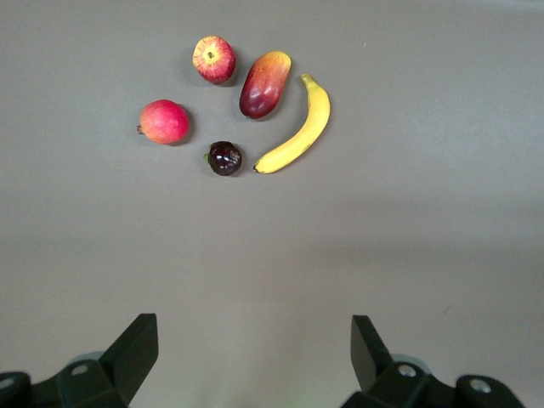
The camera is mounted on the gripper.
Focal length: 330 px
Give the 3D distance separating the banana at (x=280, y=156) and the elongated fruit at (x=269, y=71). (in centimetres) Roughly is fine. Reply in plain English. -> ~14 cm
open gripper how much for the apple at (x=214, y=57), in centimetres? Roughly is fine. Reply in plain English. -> Probably around 7 cm.
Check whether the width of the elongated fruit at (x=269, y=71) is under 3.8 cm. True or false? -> False
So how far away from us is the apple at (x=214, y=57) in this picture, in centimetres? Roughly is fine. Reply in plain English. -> 53 cm or so.
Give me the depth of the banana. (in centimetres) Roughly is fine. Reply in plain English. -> Roughly 58 cm.
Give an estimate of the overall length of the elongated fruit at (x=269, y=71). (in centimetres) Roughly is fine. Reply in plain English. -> 12 cm or so.
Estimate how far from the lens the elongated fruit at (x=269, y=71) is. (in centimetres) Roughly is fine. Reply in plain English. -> Roughly 54 cm from the viewpoint.
